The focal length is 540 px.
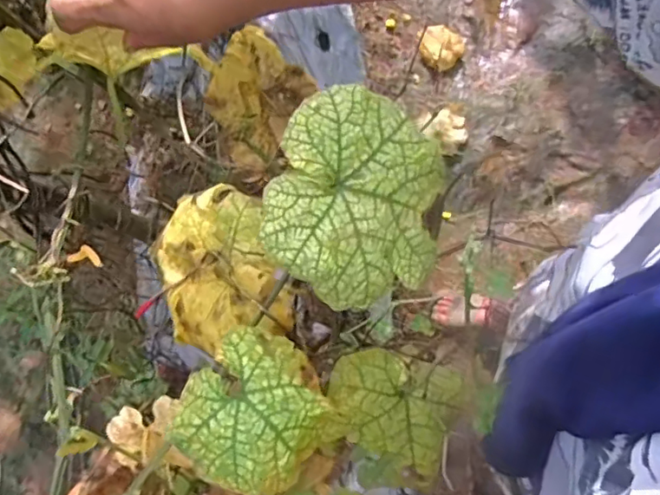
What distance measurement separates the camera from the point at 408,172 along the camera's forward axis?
0.319m

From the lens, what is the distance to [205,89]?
55.9 cm

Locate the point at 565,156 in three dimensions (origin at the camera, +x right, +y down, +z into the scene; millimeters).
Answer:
(618, -239, 1384)

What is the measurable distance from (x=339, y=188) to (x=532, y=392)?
0.491 feet

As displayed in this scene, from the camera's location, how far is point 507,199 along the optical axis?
1376mm

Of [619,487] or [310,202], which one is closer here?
[619,487]

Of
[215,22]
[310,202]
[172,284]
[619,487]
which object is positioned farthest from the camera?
[172,284]

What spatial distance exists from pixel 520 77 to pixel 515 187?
0.987 ft

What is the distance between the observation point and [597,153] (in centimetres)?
137.1

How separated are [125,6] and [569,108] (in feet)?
4.275

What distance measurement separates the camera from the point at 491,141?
1410mm

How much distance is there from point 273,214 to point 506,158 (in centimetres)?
123.6

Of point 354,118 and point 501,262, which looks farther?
point 501,262

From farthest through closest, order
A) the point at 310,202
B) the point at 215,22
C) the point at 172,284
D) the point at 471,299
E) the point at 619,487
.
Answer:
the point at 471,299
the point at 172,284
the point at 215,22
the point at 310,202
the point at 619,487

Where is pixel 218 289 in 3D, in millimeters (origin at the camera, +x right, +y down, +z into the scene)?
(-83, 31, 415)

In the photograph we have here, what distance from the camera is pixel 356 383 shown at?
1.494ft

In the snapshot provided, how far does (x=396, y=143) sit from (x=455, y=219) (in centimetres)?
109.0

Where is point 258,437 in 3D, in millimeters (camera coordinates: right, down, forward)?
(-38, 103, 299)

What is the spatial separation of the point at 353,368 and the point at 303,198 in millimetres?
216

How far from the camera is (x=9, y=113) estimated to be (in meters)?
0.491

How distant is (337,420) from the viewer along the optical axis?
446mm

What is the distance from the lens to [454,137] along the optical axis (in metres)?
1.404

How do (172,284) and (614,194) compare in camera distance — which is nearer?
(172,284)
